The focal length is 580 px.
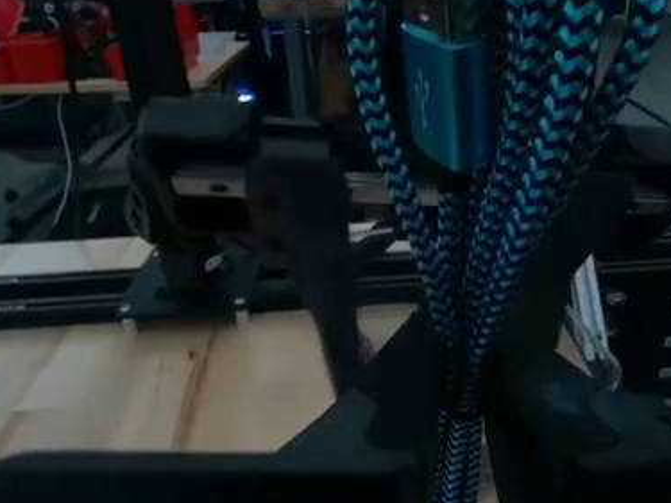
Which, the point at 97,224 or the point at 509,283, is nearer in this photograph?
the point at 509,283

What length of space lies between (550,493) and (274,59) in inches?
96.87

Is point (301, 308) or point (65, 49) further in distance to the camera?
point (65, 49)

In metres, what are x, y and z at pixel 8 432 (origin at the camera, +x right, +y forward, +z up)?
(-0.250, 0.483, -0.140)

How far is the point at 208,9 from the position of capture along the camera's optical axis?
228.8 cm

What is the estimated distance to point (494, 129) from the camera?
7.9 cm

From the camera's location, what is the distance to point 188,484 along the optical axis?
0.116 ft

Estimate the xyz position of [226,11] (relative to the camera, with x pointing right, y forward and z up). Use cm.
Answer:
(-42.2, 235.5, 94.9)

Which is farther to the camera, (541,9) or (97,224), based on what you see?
(97,224)

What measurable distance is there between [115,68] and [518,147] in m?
2.117

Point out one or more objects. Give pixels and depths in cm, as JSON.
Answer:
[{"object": "flat metal plug", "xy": [448, 43], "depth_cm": 7.5}]

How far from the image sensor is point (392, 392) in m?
0.073

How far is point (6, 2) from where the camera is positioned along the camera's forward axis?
2009mm

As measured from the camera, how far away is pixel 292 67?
2123mm

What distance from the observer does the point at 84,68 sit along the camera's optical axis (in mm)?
1998

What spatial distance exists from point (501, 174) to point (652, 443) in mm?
39

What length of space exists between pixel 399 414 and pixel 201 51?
7.839 feet

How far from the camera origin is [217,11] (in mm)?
2338
